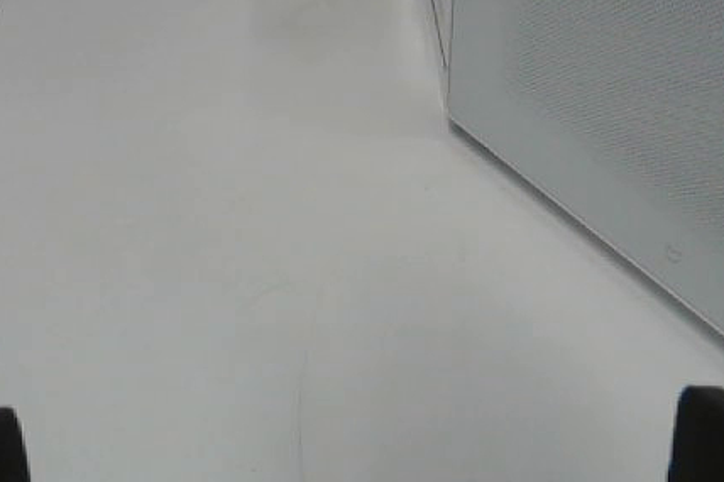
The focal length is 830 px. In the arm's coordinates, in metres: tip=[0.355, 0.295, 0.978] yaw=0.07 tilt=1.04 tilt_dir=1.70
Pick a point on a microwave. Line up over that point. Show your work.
Microwave: at (660, 32)
Where the gripper would land: below the image
Gap right in the image ≈ 0.126 m
Gap up in the image ≈ 0.233 m
Image right, in the arm's axes = (cos(yaw), sin(yaw)) = (cos(0.07), sin(0.07)) = (0.998, 0.070)
Image up, in the arm's axes = (-sin(yaw), cos(yaw)) = (-0.070, 0.998)
Move = gap right · image right + gap up · image up = 0.126 · (0.998, 0.070) + 0.233 · (-0.070, 0.998) = (0.109, 0.241) m
Goal = tip + move = (0.355, 0.295) + (0.109, 0.241) = (0.464, 0.536) m
Length of the move = √(0.109² + 0.241²) = 0.265 m
Lined up before moving (within 0.02 m)? 0.265 ≥ 0.02, so no
